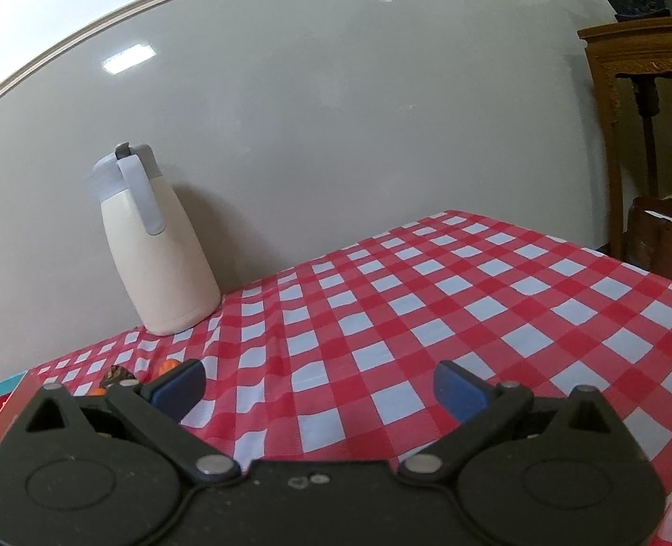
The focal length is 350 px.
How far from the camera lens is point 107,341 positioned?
0.486m

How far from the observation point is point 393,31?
50.9 cm

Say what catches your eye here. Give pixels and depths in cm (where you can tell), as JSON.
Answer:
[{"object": "wooden stand", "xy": [652, 147]}, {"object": "red-and-white cloth", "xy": [424, 299], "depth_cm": 33.8}]

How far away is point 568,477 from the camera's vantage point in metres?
0.045

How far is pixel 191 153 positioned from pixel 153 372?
0.332 m

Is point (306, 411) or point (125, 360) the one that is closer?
point (306, 411)

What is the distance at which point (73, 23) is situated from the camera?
37.6 cm

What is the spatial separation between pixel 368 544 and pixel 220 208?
1.781 feet

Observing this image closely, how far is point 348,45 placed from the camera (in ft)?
1.644

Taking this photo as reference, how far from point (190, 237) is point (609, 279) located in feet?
1.589

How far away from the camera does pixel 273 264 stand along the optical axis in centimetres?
57.3

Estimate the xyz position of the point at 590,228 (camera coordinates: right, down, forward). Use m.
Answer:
(0.656, -0.118, 0.732)

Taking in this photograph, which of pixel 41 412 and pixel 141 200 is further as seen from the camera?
pixel 141 200

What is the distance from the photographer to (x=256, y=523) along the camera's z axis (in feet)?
0.137

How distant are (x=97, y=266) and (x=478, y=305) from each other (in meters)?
0.570

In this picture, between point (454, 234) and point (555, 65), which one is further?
point (555, 65)

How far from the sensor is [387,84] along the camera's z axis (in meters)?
0.534

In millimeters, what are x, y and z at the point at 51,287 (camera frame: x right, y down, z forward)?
(-511, 23, 485)
